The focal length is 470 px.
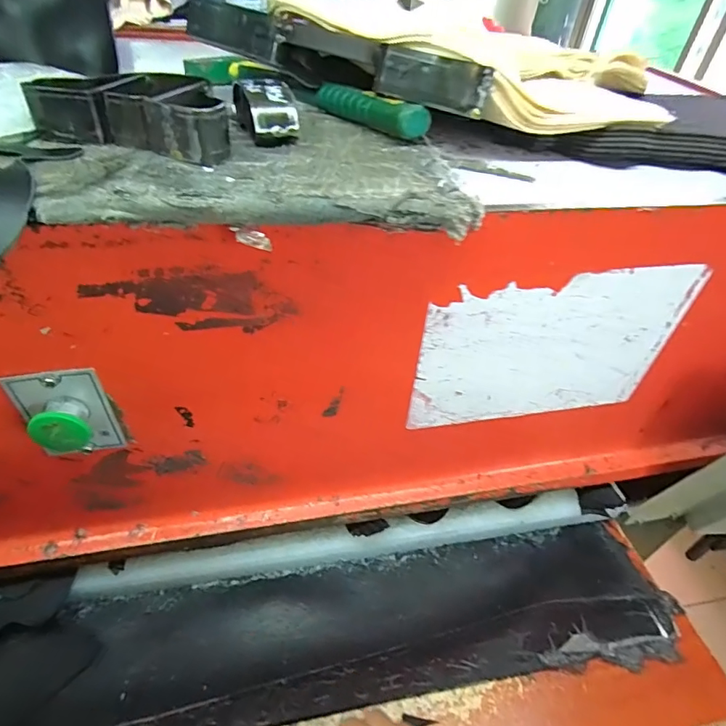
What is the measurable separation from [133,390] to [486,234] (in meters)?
0.283

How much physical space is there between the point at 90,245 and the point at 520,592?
20.92 inches

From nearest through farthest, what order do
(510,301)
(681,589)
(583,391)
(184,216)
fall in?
(184,216), (510,301), (583,391), (681,589)

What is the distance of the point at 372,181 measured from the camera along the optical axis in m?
0.289

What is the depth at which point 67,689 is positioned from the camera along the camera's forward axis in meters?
0.431

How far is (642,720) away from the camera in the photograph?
1.481ft

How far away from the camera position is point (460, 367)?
0.417 metres

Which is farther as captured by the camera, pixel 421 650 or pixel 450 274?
pixel 421 650

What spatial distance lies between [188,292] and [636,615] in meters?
0.559

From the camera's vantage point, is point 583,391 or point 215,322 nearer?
point 215,322

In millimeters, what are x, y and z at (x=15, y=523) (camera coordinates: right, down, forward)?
(-317, 147, 428)

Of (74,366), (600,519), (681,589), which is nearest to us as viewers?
(74,366)

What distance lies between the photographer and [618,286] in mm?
384

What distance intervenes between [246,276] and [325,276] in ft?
0.172

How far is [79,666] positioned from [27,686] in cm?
4.2

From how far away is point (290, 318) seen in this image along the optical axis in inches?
13.39

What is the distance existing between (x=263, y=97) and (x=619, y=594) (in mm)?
601

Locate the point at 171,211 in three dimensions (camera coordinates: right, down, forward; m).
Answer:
(-0.105, -0.083, 0.258)

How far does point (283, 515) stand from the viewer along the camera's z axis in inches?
19.23

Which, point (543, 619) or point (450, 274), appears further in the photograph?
point (543, 619)

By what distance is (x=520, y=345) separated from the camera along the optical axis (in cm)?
40.9

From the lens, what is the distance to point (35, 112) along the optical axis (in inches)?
12.14

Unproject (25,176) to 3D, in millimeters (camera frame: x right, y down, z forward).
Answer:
(-183, -101, 255)
